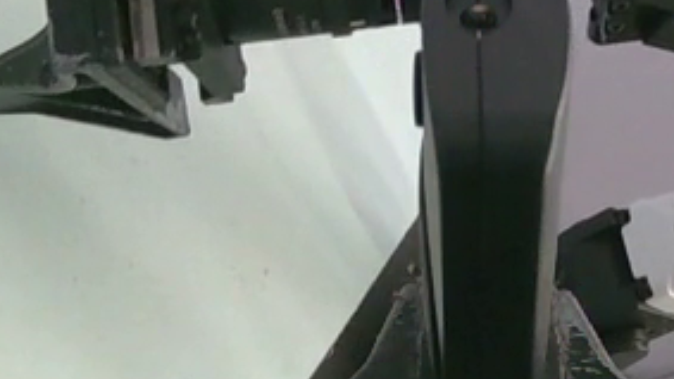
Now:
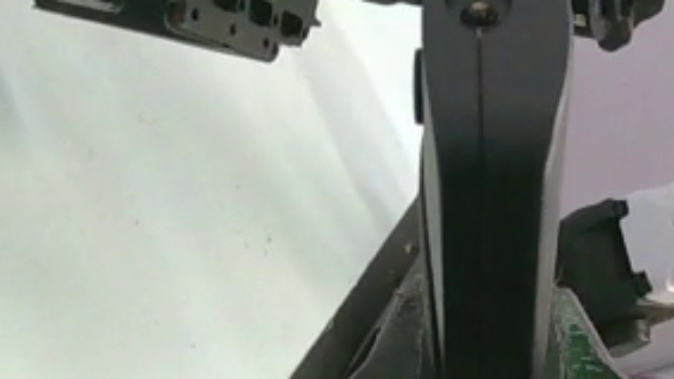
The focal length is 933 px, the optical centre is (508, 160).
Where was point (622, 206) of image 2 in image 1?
[624, 214]
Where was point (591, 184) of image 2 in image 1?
[592, 197]
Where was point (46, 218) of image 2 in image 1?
[39, 267]
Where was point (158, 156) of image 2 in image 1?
[151, 197]
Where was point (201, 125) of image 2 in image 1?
[194, 162]
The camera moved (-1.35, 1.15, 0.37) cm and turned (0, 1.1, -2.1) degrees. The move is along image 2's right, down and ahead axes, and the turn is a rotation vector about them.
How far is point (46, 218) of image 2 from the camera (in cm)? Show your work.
In image 1: (39, 267)
Lens distortion: small
Corrected for the turn = (39, 267) rotated by (0, -1.1, 2.1) degrees = (13, 250)
Disparity in x = 13 - 46 = -33 px
Pixels from centre = 13 - 508 = -495 px
Depth = (focal length * move right - pixels from centre * move ahead) / disparity = (933 * (-1.35) - (-495) * 0.37) / (-33) = (-1259.55 - (-183.15)) / (-33) = -1076.4 / (-33) = 32.6 cm
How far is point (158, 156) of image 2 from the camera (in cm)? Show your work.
In image 1: (151, 197)
Lens distortion: small
Corrected for the turn = (151, 197) rotated by (0, -1.1, 2.1) degrees = (129, 184)
Disparity in x = 129 - 158 = -29 px
Pixels from centre = 129 - 508 = -379 px
Depth = (focal length * move right - pixels from centre * move ahead) / disparity = (933 * (-1.35) - (-379) * 0.37) / (-29) = (-1259.55 - (-140.23)) / (-29) = -1119.32 / (-29) = 38.6 cm
